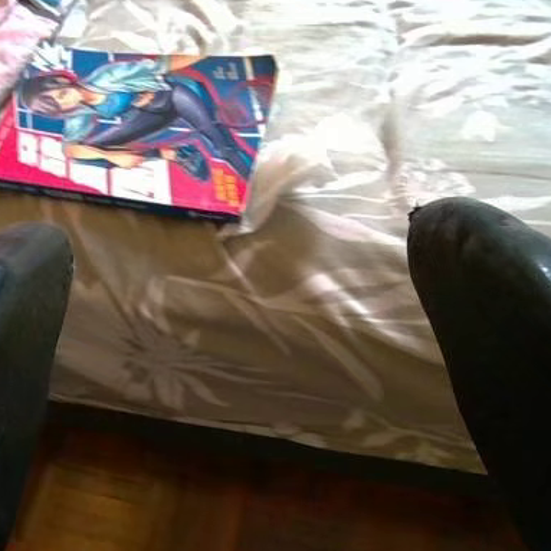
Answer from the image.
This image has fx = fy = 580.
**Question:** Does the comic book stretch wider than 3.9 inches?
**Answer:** yes

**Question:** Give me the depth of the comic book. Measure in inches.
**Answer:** It's roughly 18.2 inches from the lens.

